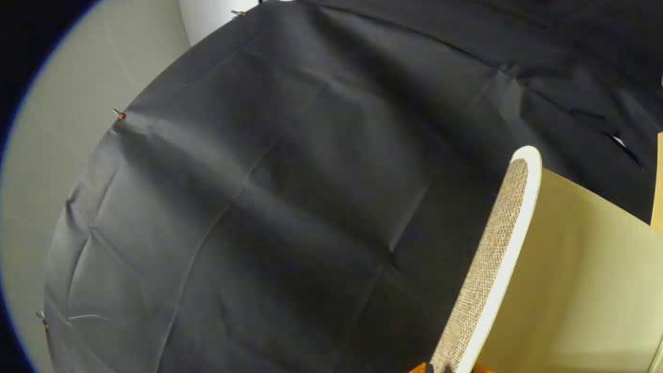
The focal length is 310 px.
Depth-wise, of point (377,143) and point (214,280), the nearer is point (214,280).
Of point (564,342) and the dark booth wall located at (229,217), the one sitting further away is the dark booth wall located at (229,217).
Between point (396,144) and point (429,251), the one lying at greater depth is point (396,144).
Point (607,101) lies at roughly 56 centimeters from the camera.
